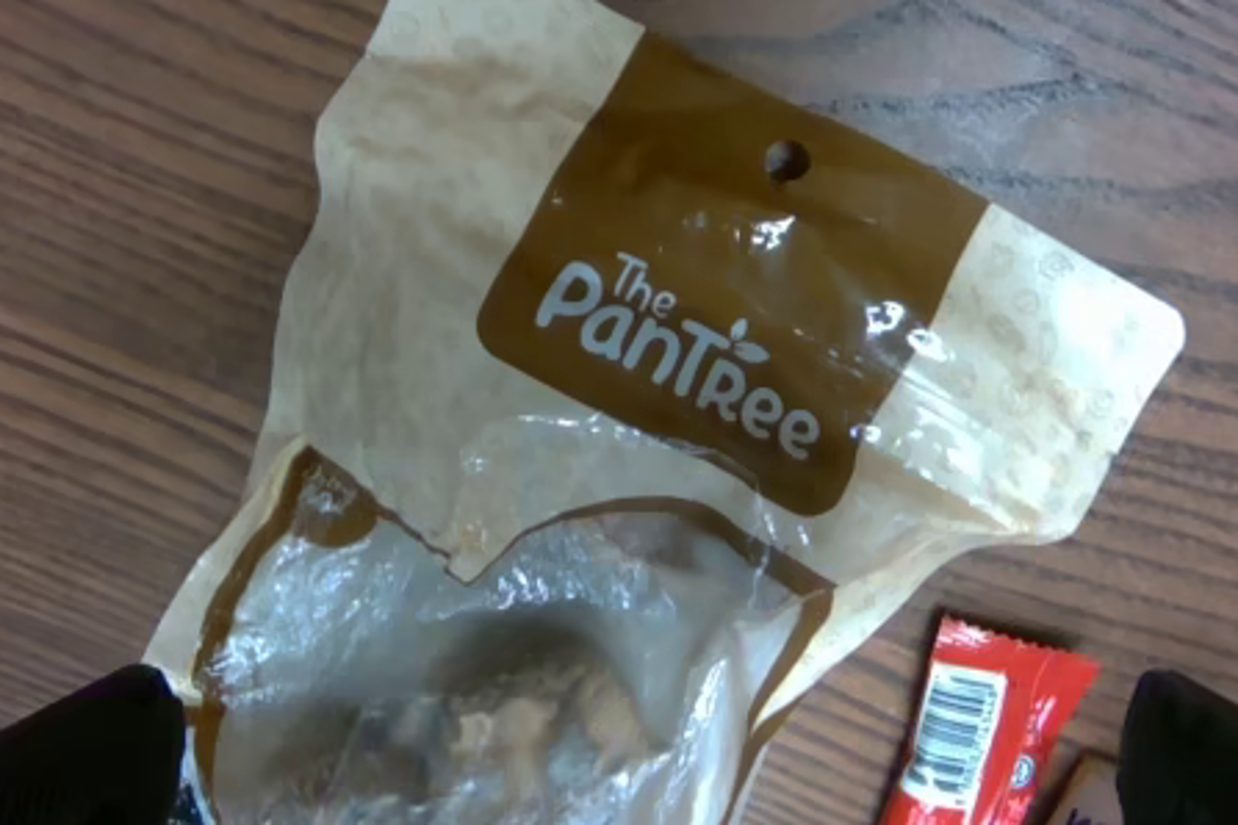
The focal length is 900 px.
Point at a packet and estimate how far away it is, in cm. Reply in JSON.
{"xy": [1009, 685], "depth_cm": 18.8}
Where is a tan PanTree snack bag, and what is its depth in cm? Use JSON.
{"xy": [696, 372], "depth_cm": 15.4}
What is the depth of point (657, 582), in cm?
17.4
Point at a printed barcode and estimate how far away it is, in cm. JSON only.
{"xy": [959, 707], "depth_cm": 18.9}
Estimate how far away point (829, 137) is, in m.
0.158
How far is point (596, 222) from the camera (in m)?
0.155
